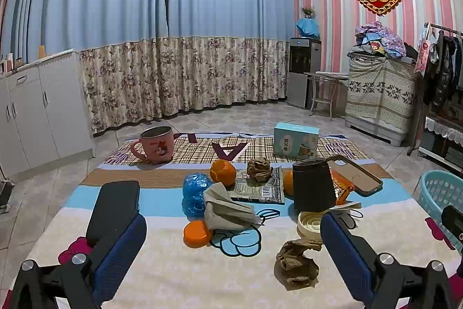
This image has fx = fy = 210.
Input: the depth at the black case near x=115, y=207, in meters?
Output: Somewhere near 0.310 meters.
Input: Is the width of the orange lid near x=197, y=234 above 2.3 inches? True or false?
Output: false
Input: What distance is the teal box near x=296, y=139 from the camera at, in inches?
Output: The camera is 19.2 inches from the teal box near x=296, y=139.
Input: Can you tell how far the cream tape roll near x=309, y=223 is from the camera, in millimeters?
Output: 299 millimeters from the camera.
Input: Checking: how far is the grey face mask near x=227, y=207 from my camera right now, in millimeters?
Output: I'd estimate 291 millimeters.
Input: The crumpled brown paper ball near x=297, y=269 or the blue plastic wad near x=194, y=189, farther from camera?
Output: The farther one is the blue plastic wad.
